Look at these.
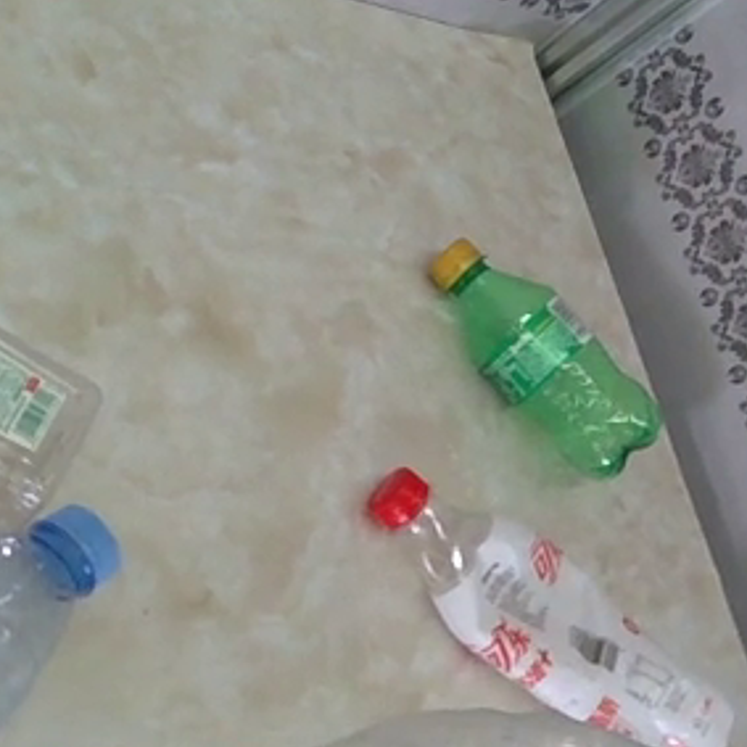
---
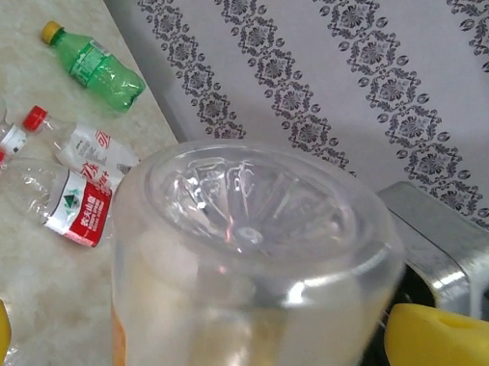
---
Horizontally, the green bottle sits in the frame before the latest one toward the right.
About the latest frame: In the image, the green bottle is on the left.
